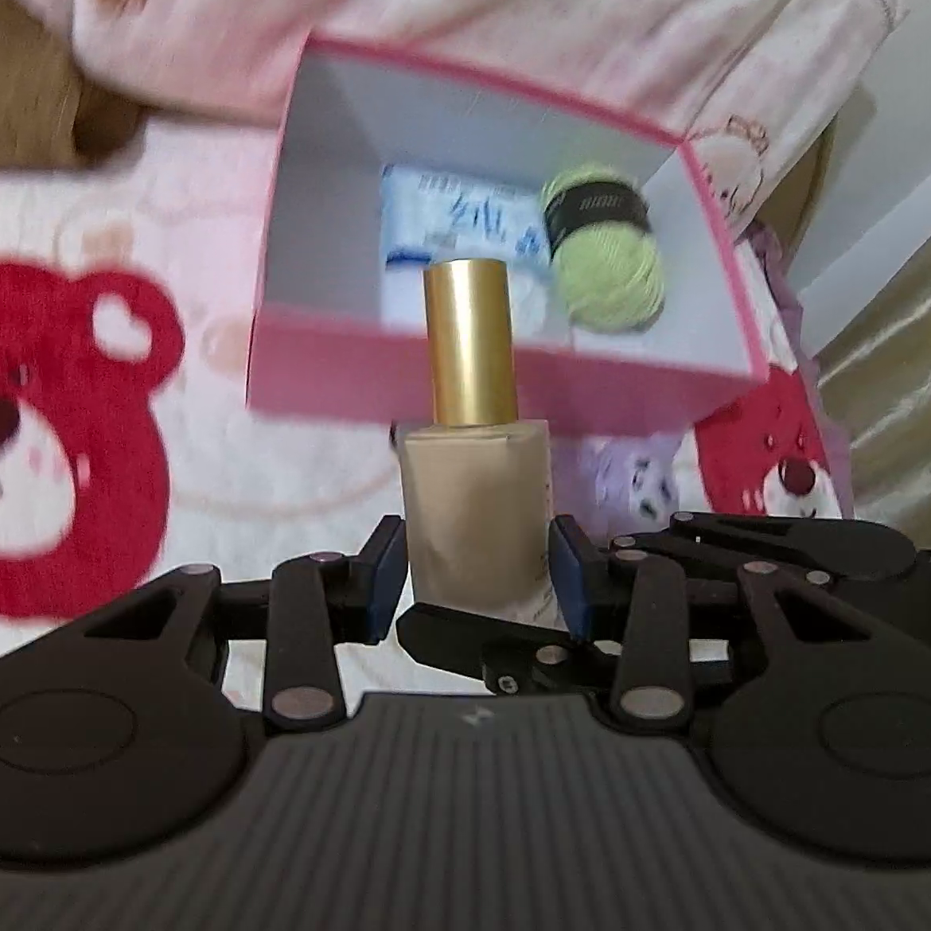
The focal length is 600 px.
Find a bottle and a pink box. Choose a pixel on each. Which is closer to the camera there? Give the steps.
Bottle: at (477, 515), depth ≈ 14.9 cm
Pink box: at (601, 392), depth ≈ 30.7 cm
Comparison: 14.9 < 30.7
Closer to the camera: bottle
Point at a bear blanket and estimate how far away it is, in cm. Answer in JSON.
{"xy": [7, 459], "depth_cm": 23.3}
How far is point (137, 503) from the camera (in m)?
0.26
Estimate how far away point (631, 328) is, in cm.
41.8
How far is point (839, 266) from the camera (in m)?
0.88
